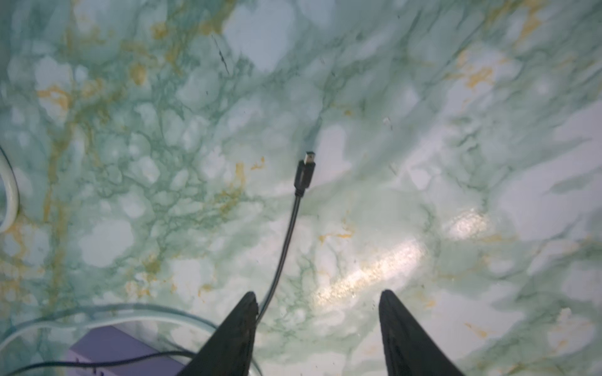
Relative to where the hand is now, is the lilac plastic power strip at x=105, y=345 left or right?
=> Looks like left.
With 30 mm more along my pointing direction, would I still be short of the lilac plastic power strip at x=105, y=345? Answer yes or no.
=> Yes.
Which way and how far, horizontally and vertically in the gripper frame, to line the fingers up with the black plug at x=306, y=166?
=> Shift 0.5 cm to the left and 3.4 cm up.
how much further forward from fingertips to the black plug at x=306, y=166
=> 7.1 cm.
